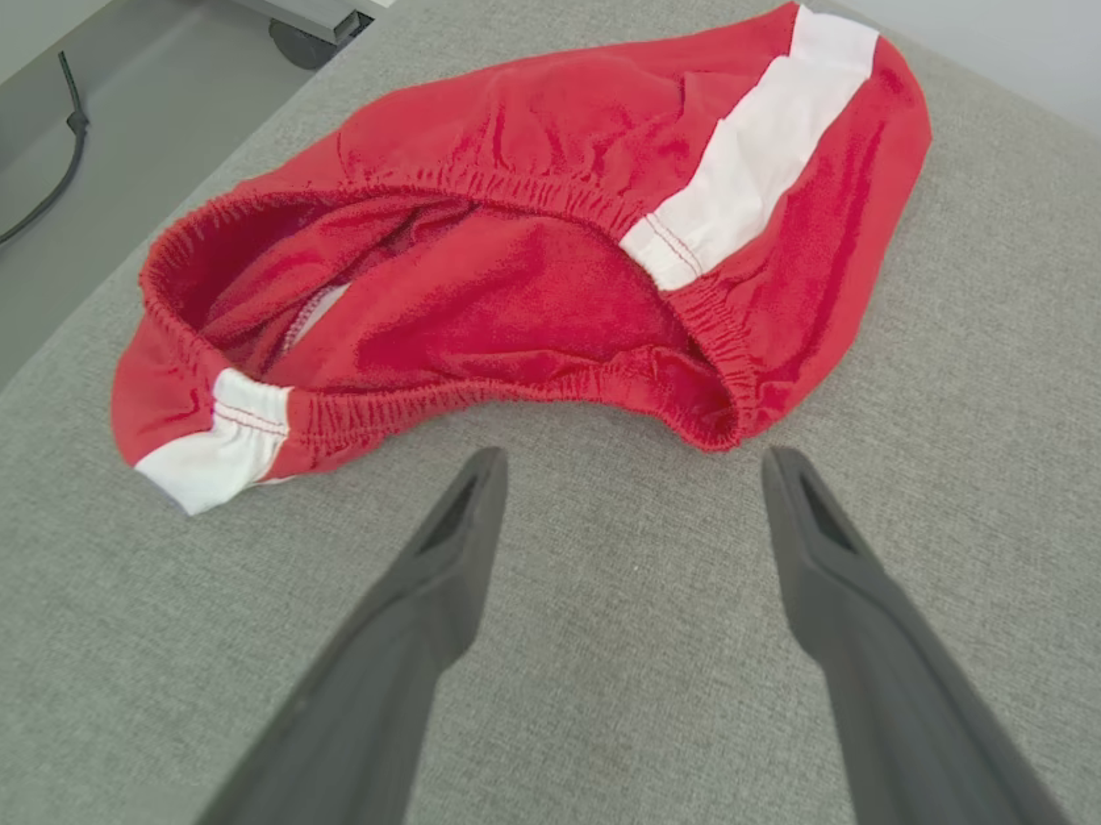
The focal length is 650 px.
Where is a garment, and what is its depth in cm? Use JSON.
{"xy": [587, 224], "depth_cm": 19.5}
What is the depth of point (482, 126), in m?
0.210
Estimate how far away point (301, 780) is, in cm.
5.7
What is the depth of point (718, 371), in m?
0.193
